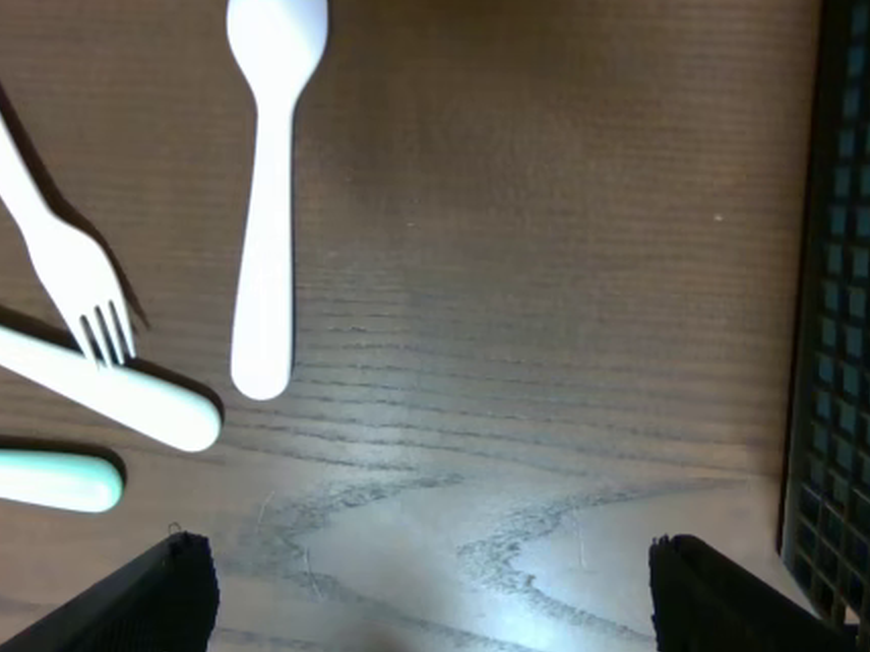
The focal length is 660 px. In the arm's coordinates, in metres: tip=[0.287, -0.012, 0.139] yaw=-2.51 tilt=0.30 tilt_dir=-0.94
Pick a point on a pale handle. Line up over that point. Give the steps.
Pale handle: pixel (265, 293)
Where the gripper would land: (422, 362)
Gap right in the image: about -0.057 m
Gap up in the image: about 0.024 m
Image right, in the arm's axes = (cos(yaw), sin(yaw)) = (cos(-2.51), sin(-2.51)) = (-0.807, -0.590)
Image up, in the arm's axes = (-sin(yaw), cos(yaw)) = (0.590, -0.807)
Move = gap right * image right + gap up * image up = -0.057 * (-0.807, -0.590) + 0.024 * (0.590, -0.807) = (0.060, 0.014) m
Goal = tip + move = (0.287, -0.012) + (0.060, 0.014) = (0.347, 0.002) m
Length of the move = sqrt(0.060^2 + 0.014^2) = 0.062 m
Lined up before moving (within 0.02 m)? 0.062 >= 0.02, so no
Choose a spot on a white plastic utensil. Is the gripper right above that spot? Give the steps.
White plastic utensil: pixel (279, 11)
Where the gripper would land: (422, 362)
Gap right in the image: about -0.048 m
Gap up in the image: about 0.119 m
Image right, in the arm's axes = (cos(yaw), sin(yaw)) = (cos(-2.51), sin(-2.51)) = (-0.807, -0.590)
Image up, in the arm's axes = (-sin(yaw), cos(yaw)) = (0.590, -0.807)
Move = gap right * image right + gap up * image up = -0.048 * (-0.807, -0.590) + 0.119 * (0.590, -0.807) = (0.109, -0.068) m
Goal = tip + move = (0.287, -0.012) + (0.109, -0.068) = (0.396, -0.080) m
Length of the move = sqrt(0.109^2 + (-0.068)^2) = 0.128 m
Lined up (within 0.02 m)? 0.128 >= 0.02, so no
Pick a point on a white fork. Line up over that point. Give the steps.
White fork: pixel (70, 263)
Where the gripper would land: (422, 362)
Gap right in the image: about -0.126 m
Gap up in the image: about 0.035 m
Image right, in the arm's axes = (cos(yaw), sin(yaw)) = (cos(-2.51), sin(-2.51)) = (-0.807, -0.590)
Image up, in the arm's axes = (-sin(yaw), cos(yaw)) = (0.590, -0.807)
Move = gap right * image right + gap up * image up = -0.126 * (-0.807, -0.590) + 0.035 * (0.590, -0.807) = (0.122, 0.046) m
Goal = tip + move = (0.287, -0.012) + (0.122, 0.046) = (0.409, 0.034) m
Length of the move = sqrt(0.122^2 + 0.046^2) = 0.130 m
Lined up before moving (within 0.02 m)? 0.130 >= 0.02, so no
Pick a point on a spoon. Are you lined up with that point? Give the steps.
Spoon: pixel (43, 478)
Where the gripper would land: (422, 362)
Gap right in the image: about -0.144 m
Gap up in the image: about -0.047 m
Image right, in the arm's axes = (cos(yaw), sin(yaw)) = (cos(-2.51), sin(-2.51)) = (-0.807, -0.590)
Image up, in the arm's axes = (-sin(yaw), cos(yaw)) = (0.590, -0.807)
Move = gap right * image right + gap up * image up = -0.144 * (-0.807, -0.590) + (-0.047) * (0.590, -0.807) = (0.088, 0.123) m
Goal = tip + move = (0.287, -0.012) + (0.088, 0.123) = (0.375, 0.111) m
Length of the move = sqrt(0.088^2 + 0.123^2) = 0.151 m
Lined up (within 0.02 m)? 0.151 >= 0.02, so no
